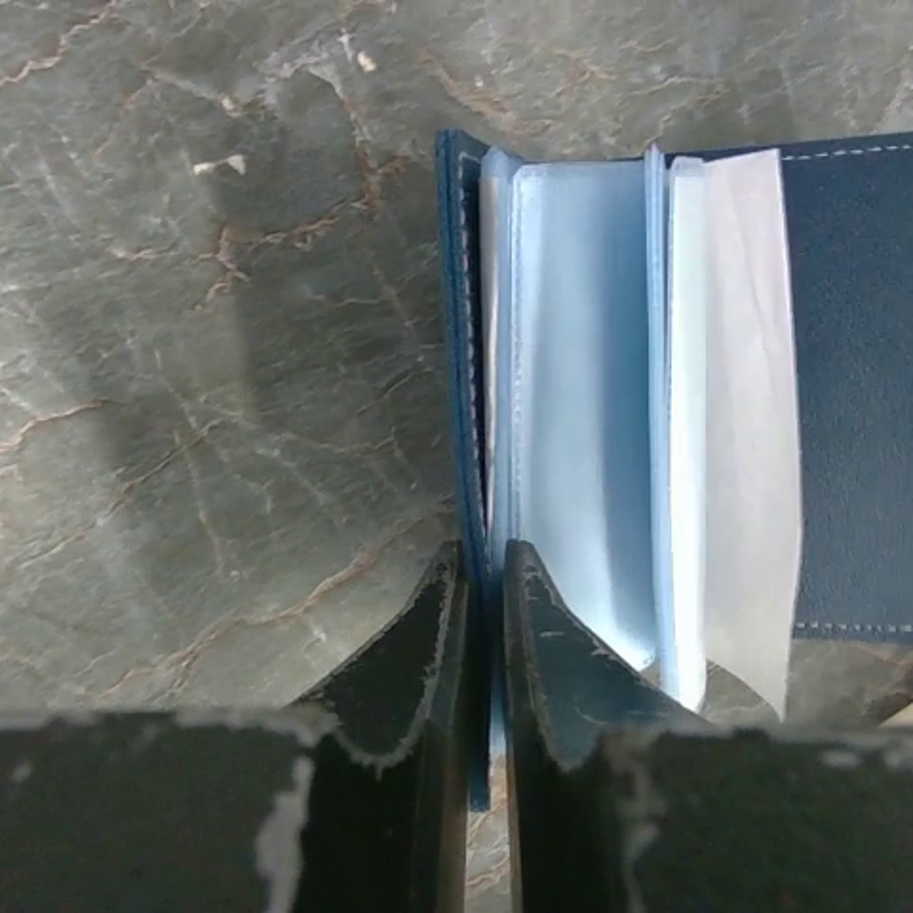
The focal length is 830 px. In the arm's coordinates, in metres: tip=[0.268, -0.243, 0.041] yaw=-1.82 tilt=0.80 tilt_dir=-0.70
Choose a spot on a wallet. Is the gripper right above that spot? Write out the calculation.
Wallet: at (891, 366)
Spot straight below the gripper: (426, 521)
Offset right in the image ~ 0.076 m
Offset up in the image ~ 0.034 m
Image right, in the arm's axes = (cos(yaw), sin(yaw)) = (cos(-1.82), sin(-1.82)) = (-0.247, -0.969)
Image up, in the arm's axes = (-sin(yaw), cos(yaw)) = (0.969, -0.247)
Move = offset right * image right + offset up * image up = 0.076 * (-0.247, -0.969) + 0.034 * (0.969, -0.247) = (0.014, -0.082) m
New position = tip + move = (0.268, -0.243) + (0.014, -0.082) = (0.282, -0.325) m
Distance to move = sqrt(0.014**2 + (-0.082)**2) = 0.083 m
Lined up (within 0.02 m)? 0.083 >= 0.02, so no
